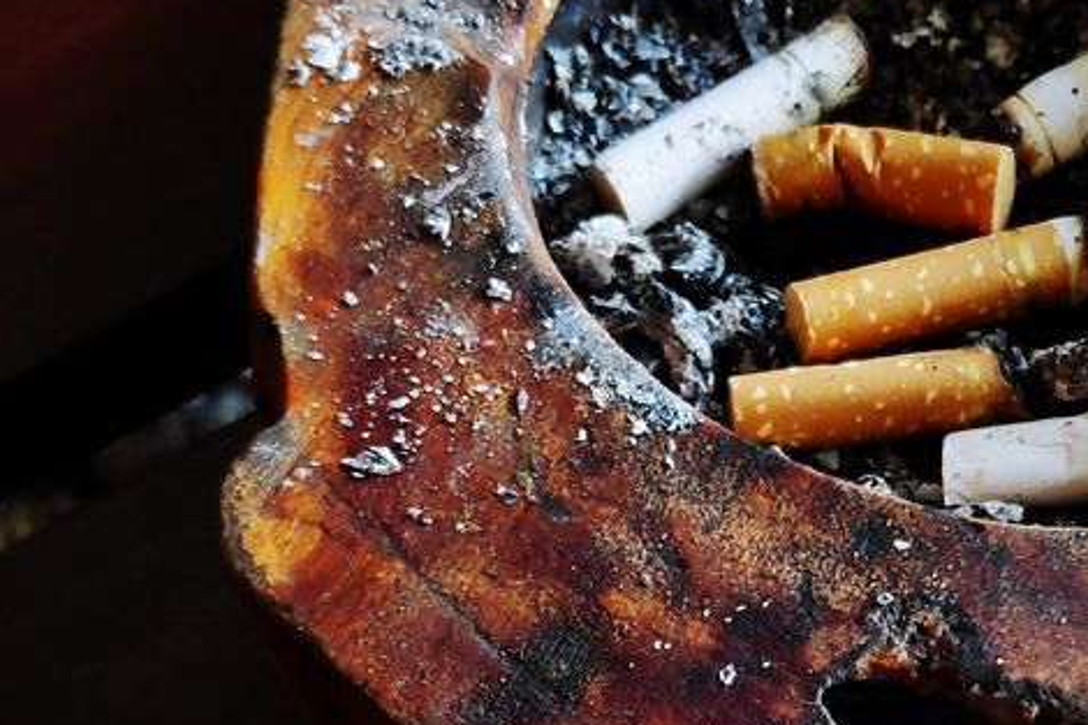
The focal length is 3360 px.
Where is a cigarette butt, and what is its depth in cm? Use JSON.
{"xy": [941, 290], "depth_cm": 29.2}
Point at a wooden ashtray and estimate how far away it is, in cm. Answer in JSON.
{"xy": [1068, 647], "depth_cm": 25.3}
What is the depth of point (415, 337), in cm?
26.2
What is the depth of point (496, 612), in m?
0.25
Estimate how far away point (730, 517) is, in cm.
25.8
